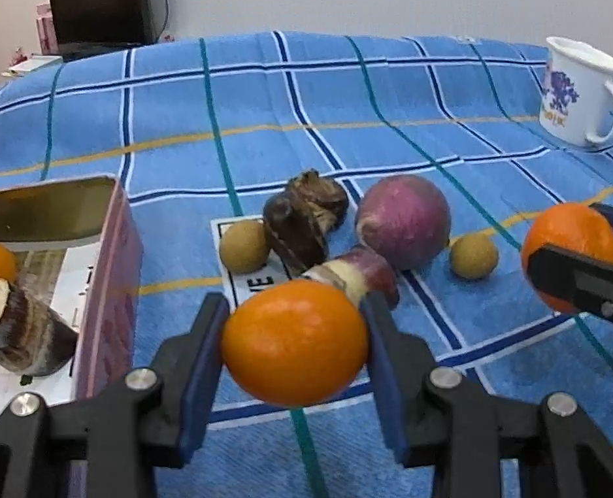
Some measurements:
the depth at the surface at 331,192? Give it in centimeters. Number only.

23.1

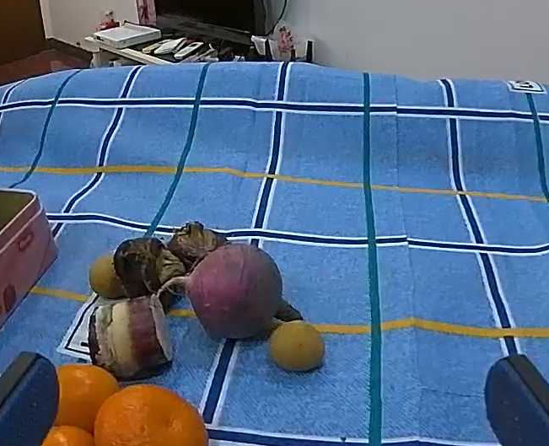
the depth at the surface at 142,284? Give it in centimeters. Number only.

27.9

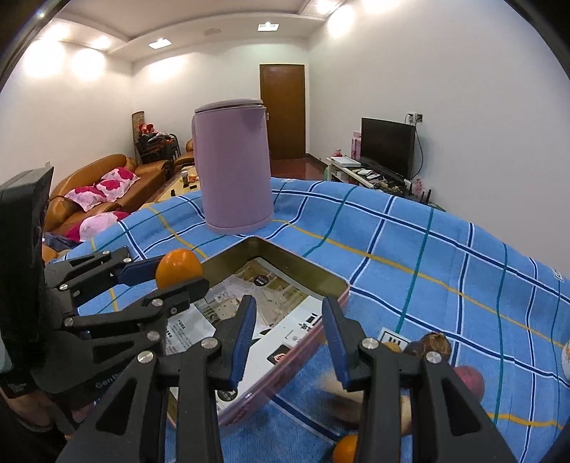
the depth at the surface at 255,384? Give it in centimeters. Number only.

12.7

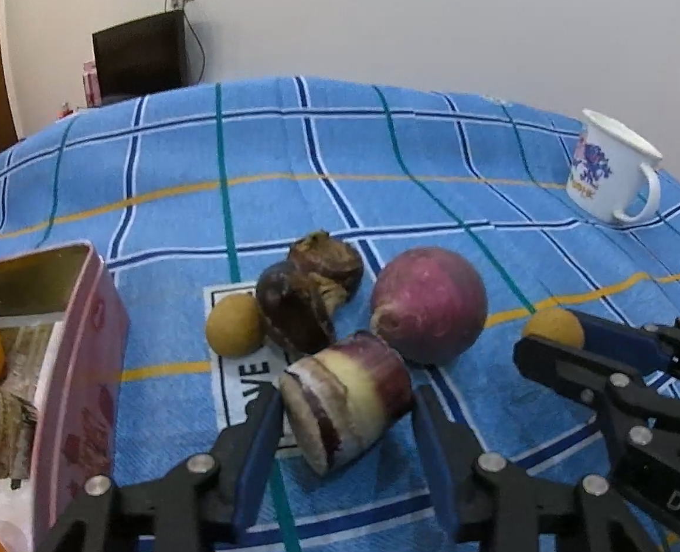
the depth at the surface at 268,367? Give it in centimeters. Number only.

15.0

